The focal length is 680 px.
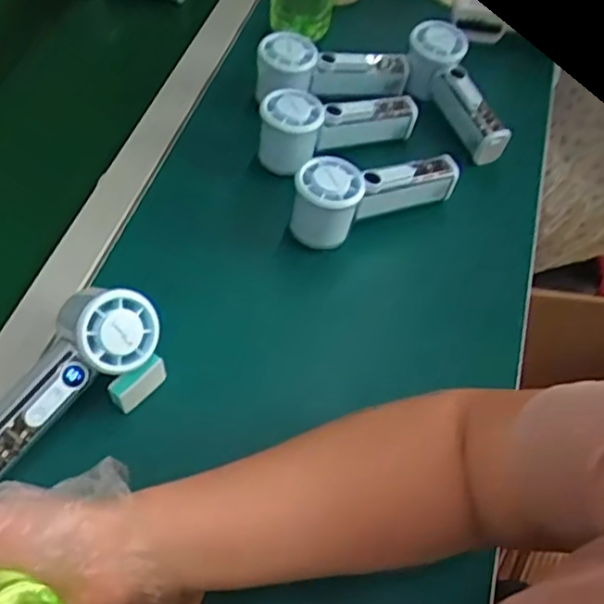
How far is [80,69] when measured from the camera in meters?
0.976

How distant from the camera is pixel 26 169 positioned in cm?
118.5

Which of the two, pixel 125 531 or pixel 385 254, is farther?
pixel 385 254

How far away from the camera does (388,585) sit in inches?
17.75

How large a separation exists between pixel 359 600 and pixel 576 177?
2.156ft

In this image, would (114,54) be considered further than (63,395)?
Yes

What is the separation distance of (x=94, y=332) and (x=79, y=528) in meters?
0.153

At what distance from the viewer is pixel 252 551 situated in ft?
1.236

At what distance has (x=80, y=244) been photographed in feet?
3.492

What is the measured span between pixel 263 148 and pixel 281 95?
0.158ft

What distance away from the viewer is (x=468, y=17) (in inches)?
30.48

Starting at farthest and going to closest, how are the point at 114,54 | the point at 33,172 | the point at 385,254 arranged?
the point at 33,172 → the point at 114,54 → the point at 385,254

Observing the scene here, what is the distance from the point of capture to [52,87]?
1.016 metres

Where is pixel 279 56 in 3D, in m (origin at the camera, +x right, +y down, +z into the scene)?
(-0.021, -0.226, 0.624)

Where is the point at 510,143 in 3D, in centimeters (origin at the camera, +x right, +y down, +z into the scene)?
(19.9, -15.2, 65.3)

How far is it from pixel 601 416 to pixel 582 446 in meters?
0.017

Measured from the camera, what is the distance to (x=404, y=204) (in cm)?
59.9

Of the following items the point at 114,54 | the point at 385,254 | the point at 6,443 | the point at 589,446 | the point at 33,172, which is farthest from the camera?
the point at 33,172

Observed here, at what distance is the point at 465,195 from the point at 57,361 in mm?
392

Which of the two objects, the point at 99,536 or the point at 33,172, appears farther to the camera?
the point at 33,172

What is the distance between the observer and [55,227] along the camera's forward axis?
1.287 meters

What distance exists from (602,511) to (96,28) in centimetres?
83.5

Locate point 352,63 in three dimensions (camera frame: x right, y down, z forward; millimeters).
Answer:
(49, -233, 663)
